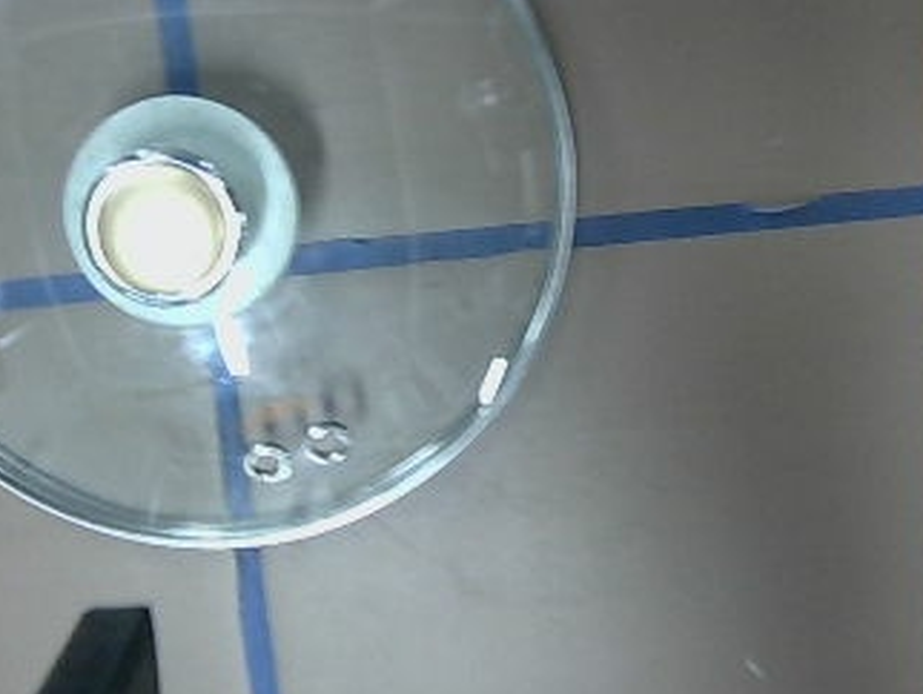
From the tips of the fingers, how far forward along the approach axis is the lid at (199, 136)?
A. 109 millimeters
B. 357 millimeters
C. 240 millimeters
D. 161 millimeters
C
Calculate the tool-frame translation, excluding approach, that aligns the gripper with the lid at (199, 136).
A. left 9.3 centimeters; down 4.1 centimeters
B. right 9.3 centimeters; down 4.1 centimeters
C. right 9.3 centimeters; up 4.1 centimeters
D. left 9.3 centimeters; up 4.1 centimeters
D
